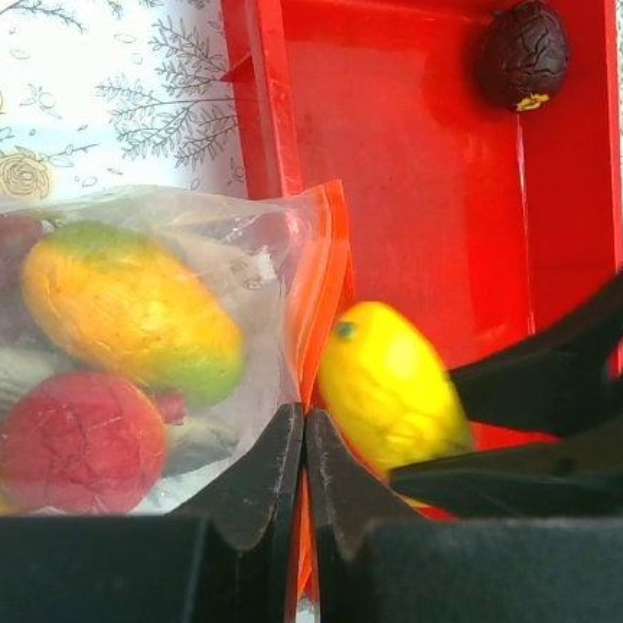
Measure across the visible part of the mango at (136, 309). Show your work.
Actual size ≈ 5.9 cm
Edges: (110, 371), (164, 247)
Size in the image = √((164 - 110)² + (371 - 247)²) = 135 px
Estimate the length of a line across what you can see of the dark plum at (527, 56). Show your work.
Actual size ≈ 6.5 cm
Edges: (475, 56), (570, 56)
Size in the image = 570 - 475 = 95 px
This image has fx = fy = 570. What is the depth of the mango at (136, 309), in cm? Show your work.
Distance = focal length · actual size / size in the image = 570 · 5.9 / 135 = 24.9 cm
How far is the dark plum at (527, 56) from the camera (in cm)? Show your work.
Distance = focal length · actual size / size in the image = 570 · 6.5 / 95 = 39.0 cm
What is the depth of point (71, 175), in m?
0.298
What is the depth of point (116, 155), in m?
0.308
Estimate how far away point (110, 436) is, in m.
0.229
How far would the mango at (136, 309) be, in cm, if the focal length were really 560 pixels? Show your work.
Distance = focal length · actual size / size in the image = 560 · 5.9 / 135 = 24.5 cm
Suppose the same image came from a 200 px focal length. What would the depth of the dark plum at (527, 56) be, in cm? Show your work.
Distance = focal length · actual size / size in the image = 200 · 6.5 / 95 = 13.7 cm
